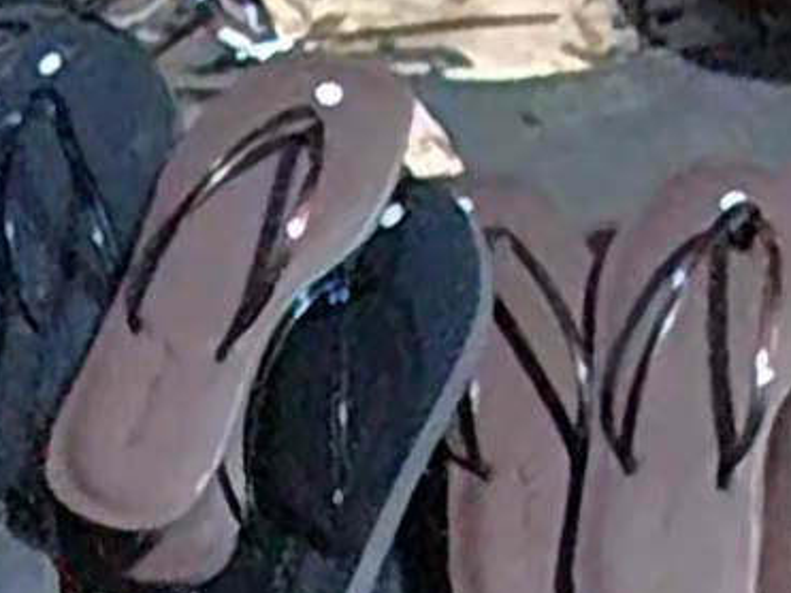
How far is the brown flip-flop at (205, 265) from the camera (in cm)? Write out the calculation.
Edges: (356, 58), (78, 516)
Real size ≈ 23.4 cm
Apparent size = √((356 - 78)² + (516 - 58)²) = 536 px
Focal length ≈ 1530 px
Distance from the camera = focal length · real size / apparent size = 1530 · 23.4 / 536 = 66.8 cm
